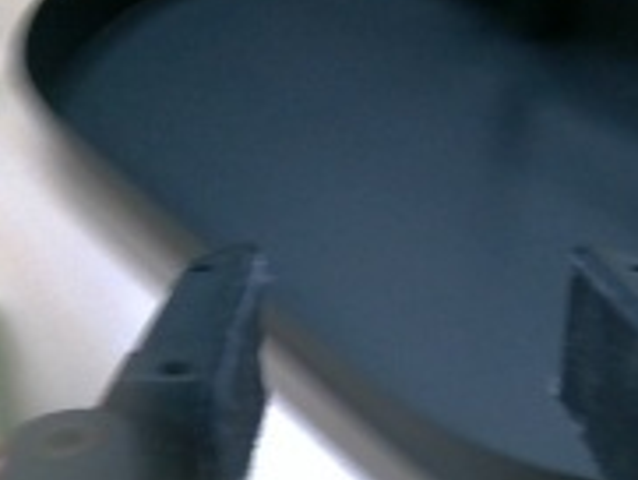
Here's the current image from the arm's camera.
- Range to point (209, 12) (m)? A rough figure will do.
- approximately 0.31 meters
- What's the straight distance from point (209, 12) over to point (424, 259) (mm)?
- approximately 161 millimeters
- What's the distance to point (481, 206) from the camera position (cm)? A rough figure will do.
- approximately 21 centimeters
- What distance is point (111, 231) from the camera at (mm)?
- approximately 235 millimeters
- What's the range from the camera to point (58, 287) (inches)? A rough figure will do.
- approximately 9 inches
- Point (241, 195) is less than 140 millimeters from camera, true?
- no
